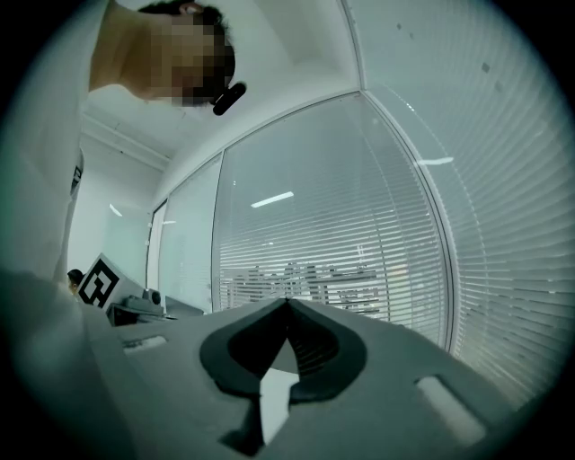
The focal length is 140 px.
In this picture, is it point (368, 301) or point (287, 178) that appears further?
point (287, 178)

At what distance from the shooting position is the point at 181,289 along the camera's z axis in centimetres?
93.4

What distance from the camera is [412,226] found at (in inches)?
16.85

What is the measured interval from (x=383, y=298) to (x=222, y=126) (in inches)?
79.41

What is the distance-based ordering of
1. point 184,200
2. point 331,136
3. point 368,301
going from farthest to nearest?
point 184,200 → point 331,136 → point 368,301

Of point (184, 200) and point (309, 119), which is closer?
point (309, 119)

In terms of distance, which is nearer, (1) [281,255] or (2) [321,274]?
(2) [321,274]

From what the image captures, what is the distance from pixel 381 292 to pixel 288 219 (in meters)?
0.509

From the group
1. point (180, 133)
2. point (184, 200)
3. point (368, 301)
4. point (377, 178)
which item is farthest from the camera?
point (180, 133)

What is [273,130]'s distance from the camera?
2.880 ft

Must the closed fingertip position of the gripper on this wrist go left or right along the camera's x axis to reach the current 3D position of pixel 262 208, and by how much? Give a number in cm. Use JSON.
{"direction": "left", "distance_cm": 13.9}

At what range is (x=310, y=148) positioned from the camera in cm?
70.8

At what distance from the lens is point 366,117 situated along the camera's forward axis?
1.986 ft

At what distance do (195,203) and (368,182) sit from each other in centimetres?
133.0

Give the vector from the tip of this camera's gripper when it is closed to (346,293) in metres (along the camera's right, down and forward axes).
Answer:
(0.232, 0.194, 0.379)

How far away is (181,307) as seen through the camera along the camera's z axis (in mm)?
862

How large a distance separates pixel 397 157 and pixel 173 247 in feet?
6.104

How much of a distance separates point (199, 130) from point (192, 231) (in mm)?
1717

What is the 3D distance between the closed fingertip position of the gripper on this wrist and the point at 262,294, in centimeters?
60.0

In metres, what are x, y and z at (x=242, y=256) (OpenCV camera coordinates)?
(-0.263, 0.146, 0.733)

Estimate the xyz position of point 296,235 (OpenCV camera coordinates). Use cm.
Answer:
(3.3, 2.5, 62.9)

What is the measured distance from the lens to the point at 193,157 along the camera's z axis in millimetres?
1345

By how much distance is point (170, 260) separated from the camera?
1.118 meters

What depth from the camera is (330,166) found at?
2.080 feet

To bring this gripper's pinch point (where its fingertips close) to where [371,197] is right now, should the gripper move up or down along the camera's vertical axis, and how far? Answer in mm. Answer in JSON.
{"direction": "up", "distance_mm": 196}

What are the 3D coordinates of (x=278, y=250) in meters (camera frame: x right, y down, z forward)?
(-0.053, 0.095, 0.651)

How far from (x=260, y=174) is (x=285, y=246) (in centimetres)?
49.2
